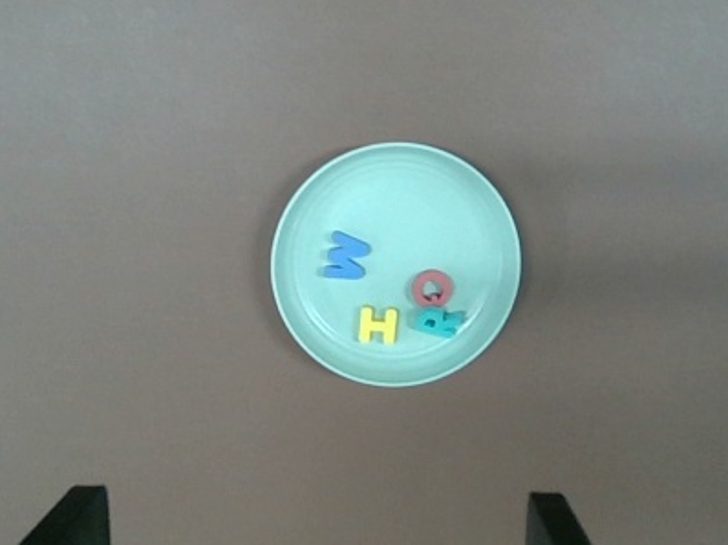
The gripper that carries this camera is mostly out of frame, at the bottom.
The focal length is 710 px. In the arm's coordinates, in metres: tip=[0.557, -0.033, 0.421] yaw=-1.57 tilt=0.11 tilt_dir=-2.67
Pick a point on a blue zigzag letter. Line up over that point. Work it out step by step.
Blue zigzag letter: at (344, 269)
Where the gripper would land: (326, 242)
Gap right in the image ≈ 0.014 m
Gap up in the image ≈ -0.022 m
Image right, in the arm's axes = (cos(yaw), sin(yaw)) = (cos(-1.57), sin(-1.57)) = (0.001, -1.000)
Image up, in the arm's axes = (-sin(yaw), cos(yaw)) = (1.000, 0.001)
Move = gap right · image right + gap up · image up = 0.014 · (0.001, -1.000) + (-0.022) · (1.000, 0.001) = (-0.022, -0.014) m
New position = tip + move = (0.557, -0.033) + (-0.022, -0.014) = (0.535, -0.047) m
Distance to move = √((-0.022)² + (-0.014)²) = 0.026 m
Lined up to begin with (within 0.02 m)? 0.026 ≥ 0.02, so no
